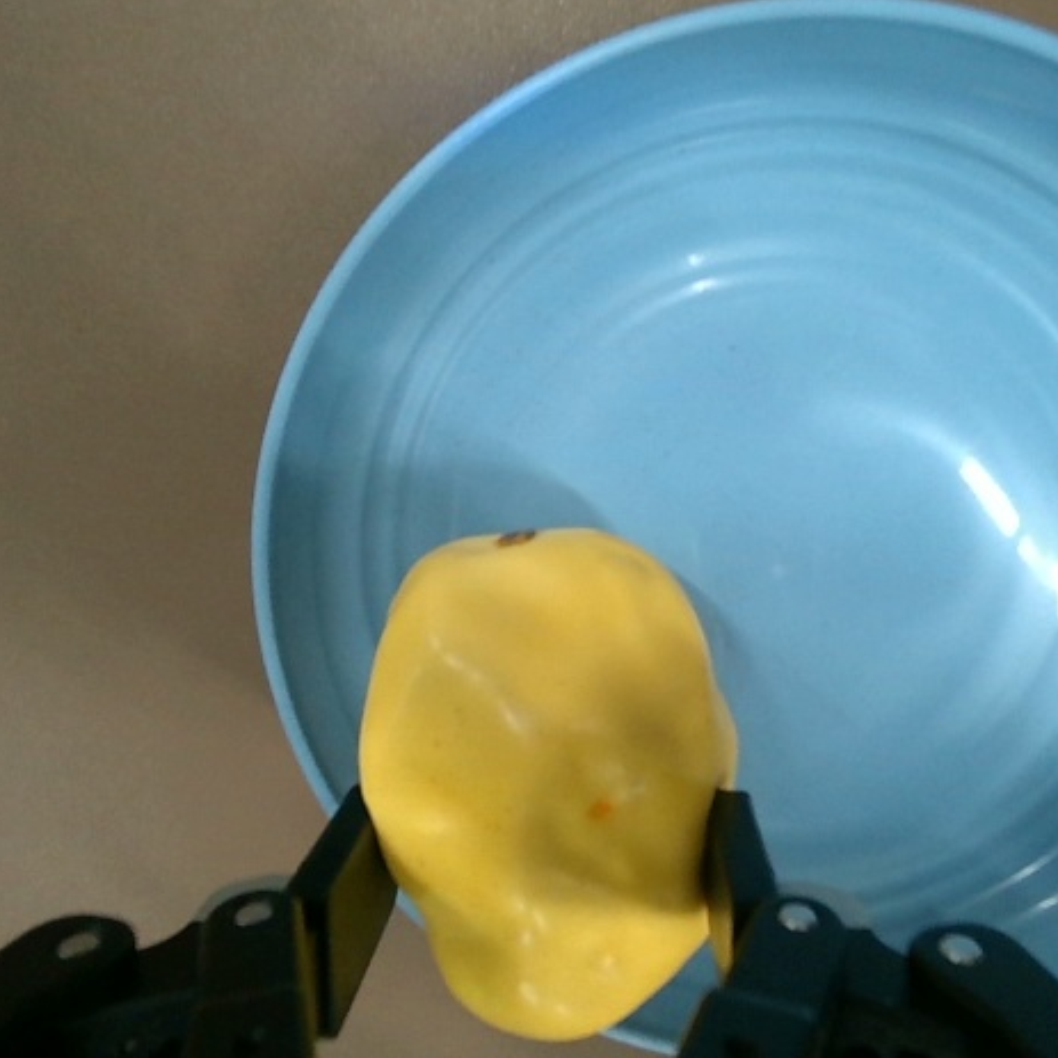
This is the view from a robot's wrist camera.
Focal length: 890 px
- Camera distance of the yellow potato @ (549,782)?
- Roughly 13.6 cm.
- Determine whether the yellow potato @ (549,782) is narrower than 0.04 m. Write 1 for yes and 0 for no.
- 0
